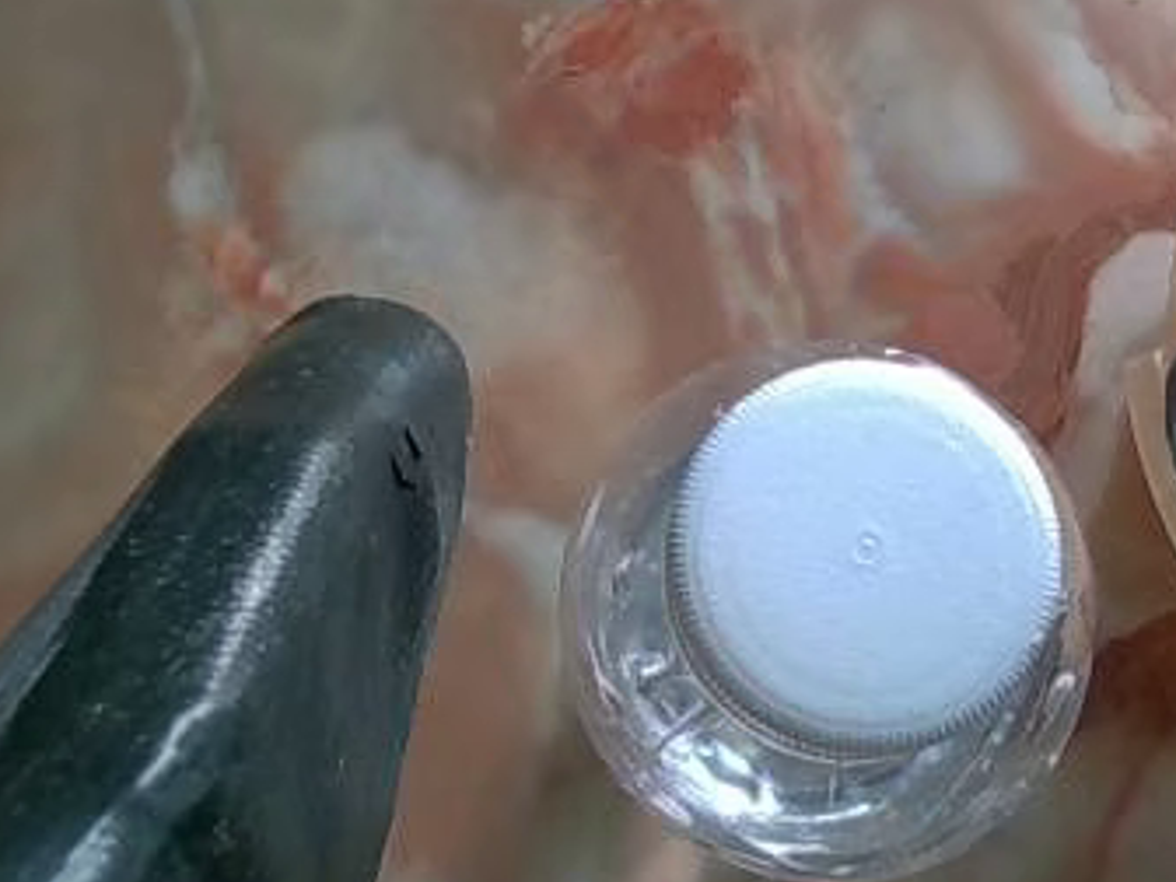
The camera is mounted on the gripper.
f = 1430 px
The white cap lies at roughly 0.095 m from the camera.
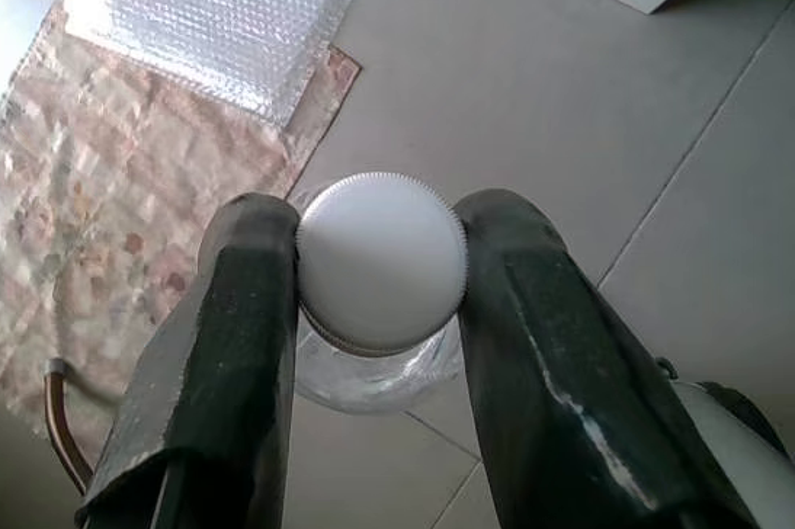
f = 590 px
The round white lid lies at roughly 0.085 m from the camera.
